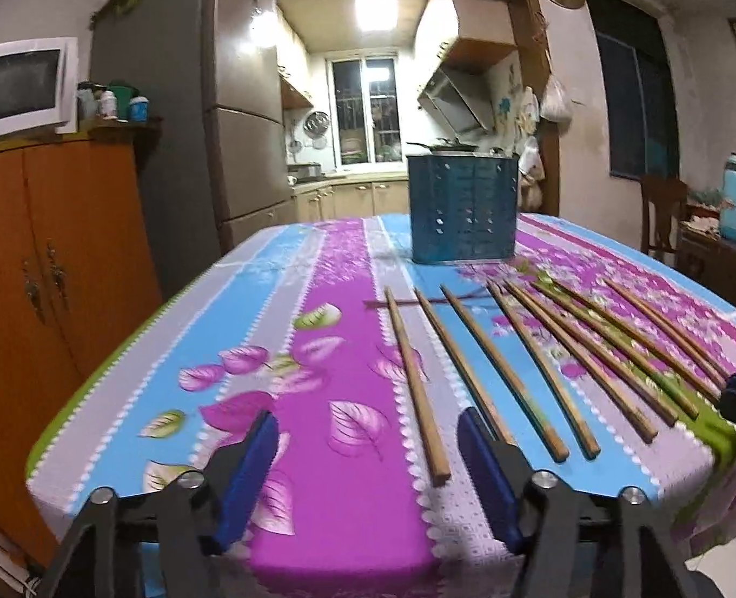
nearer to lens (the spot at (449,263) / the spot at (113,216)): spot at (449,263)
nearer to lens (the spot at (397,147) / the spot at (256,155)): spot at (256,155)
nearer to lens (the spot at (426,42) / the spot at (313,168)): spot at (426,42)
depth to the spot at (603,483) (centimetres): 10.9
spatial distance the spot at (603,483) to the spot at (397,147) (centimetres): 386.4
